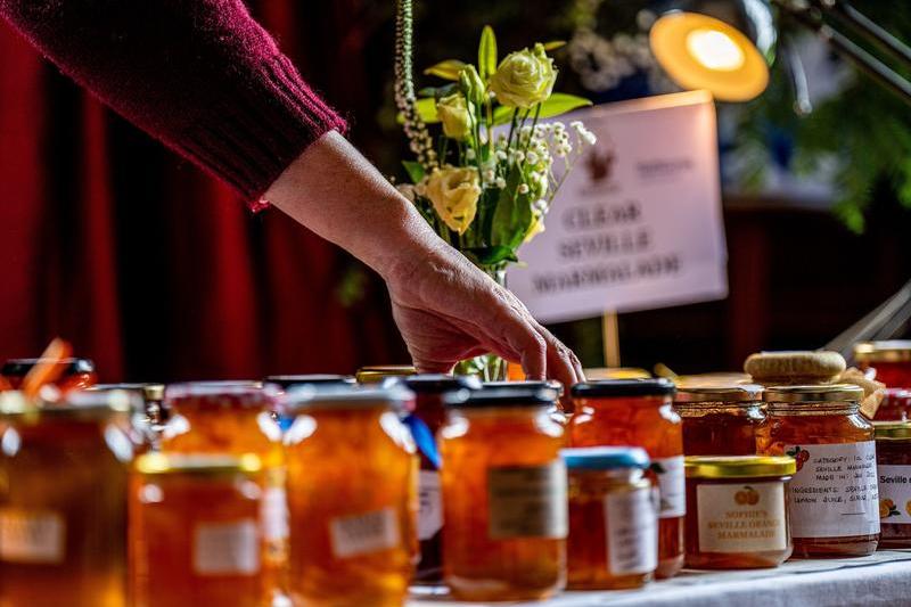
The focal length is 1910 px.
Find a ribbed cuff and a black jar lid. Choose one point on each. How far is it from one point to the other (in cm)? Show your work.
Ribbed cuff: pixel (261, 130), depth ~ 132.4 cm
Black jar lid: pixel (502, 398), depth ~ 107.3 cm
Gap across the image ~ 23.6 cm
Depth gap = 132.4 - 107.3 = 25.1 cm
Total distance = sqrt(gap across the image**2 + depth gap**2) = sqrt(23.6**2 + 25.1**2) = 34.5 cm
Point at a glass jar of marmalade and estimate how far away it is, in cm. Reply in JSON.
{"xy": [351, 498], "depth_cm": 104.0}
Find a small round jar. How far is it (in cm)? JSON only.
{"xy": [502, 497], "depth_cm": 106.7}
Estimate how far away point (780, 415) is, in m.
1.34
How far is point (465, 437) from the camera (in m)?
1.09
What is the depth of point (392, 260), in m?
1.36
